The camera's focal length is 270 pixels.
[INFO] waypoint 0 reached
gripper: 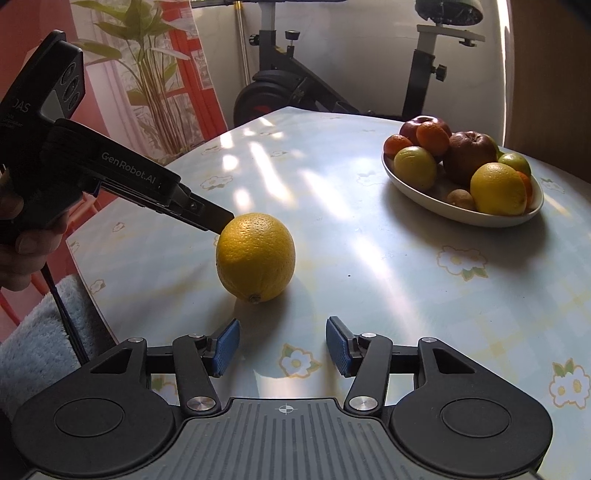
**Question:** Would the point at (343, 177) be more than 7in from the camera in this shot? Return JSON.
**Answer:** {"estimate": true}

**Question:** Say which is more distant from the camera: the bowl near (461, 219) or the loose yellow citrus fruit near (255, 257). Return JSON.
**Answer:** {"estimate": "bowl"}

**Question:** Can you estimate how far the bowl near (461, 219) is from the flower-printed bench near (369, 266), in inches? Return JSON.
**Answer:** {"estimate_in": 3.7}

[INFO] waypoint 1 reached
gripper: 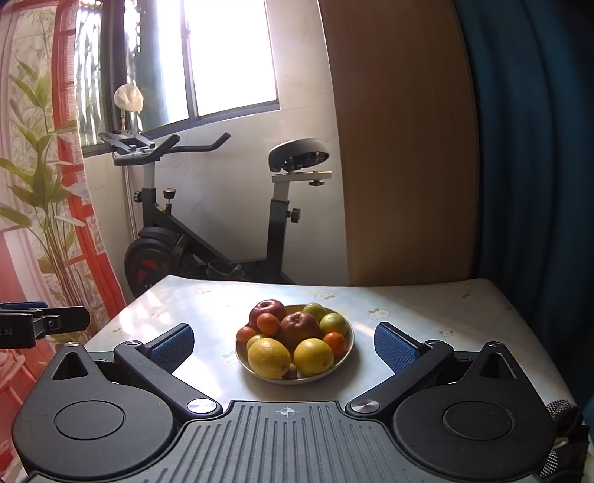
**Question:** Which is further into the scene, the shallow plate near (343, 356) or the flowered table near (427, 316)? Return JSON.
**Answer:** {"estimate": "flowered table"}

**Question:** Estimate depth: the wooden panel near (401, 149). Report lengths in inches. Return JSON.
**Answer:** {"estimate_in": 19.8}

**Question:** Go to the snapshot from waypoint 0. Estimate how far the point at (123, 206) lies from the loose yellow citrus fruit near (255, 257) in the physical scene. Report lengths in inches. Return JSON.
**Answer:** {"estimate_in": 12.7}

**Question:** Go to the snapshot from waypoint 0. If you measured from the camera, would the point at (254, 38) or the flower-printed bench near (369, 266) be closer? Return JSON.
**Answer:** {"estimate": "flower-printed bench near (369, 266)"}

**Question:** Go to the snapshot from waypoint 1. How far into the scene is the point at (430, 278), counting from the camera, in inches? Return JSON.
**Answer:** {"estimate_in": 23.6}

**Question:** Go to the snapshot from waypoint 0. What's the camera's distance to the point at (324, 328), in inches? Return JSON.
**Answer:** {"estimate_in": 6.7}

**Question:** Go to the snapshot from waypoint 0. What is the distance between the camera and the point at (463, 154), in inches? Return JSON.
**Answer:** {"estimate_in": 8.7}

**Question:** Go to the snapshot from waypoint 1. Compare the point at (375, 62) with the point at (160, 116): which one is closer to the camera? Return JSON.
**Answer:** {"estimate": "point at (375, 62)"}

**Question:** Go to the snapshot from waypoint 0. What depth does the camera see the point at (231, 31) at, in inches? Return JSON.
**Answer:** {"estimate_in": 40.1}

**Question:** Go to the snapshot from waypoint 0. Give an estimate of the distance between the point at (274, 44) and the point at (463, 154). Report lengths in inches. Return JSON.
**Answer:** {"estimate_in": 36.7}

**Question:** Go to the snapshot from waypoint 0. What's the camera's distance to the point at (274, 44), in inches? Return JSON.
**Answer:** {"estimate_in": 31.7}

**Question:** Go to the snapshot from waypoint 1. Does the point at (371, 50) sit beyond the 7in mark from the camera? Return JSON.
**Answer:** {"estimate": true}

